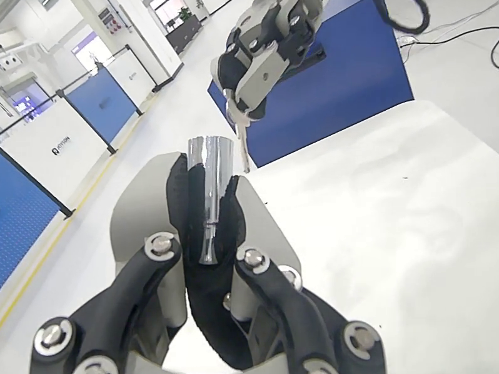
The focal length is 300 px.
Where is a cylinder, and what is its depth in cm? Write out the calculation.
Pixel: (213, 152)
Endpoints: (210, 136), (210, 264)
Size in pixels = 264 − 136 = 128 px
Physical size ≈ 5.2 cm
Depth = focal length × physical size ÷ size in pixels = 300 × 5.2 ÷ 128 = 12.2 cm
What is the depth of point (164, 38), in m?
6.807
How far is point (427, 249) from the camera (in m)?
0.365
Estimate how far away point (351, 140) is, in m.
0.613
